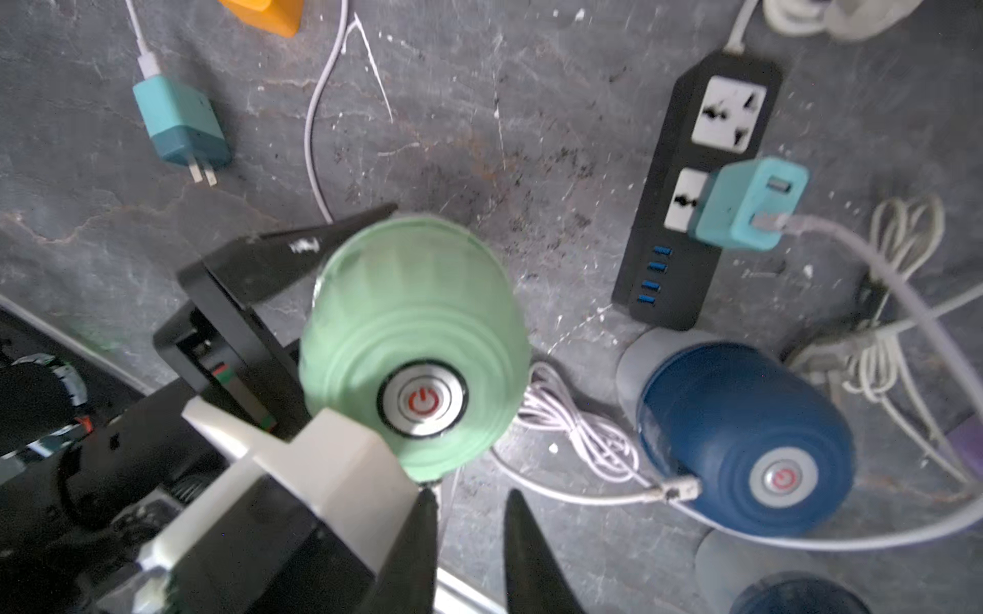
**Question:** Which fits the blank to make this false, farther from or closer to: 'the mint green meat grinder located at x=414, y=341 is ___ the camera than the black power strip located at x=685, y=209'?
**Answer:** farther from

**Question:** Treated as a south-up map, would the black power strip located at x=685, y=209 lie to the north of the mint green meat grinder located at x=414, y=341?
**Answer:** no

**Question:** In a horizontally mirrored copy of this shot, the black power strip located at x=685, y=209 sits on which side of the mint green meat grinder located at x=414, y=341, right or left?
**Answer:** left

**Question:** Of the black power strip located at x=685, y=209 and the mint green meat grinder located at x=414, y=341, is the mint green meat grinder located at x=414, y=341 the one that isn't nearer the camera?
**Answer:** no

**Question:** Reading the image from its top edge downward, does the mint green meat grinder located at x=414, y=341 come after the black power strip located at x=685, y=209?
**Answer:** yes

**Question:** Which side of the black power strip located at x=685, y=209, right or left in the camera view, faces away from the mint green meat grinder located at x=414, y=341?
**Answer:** right

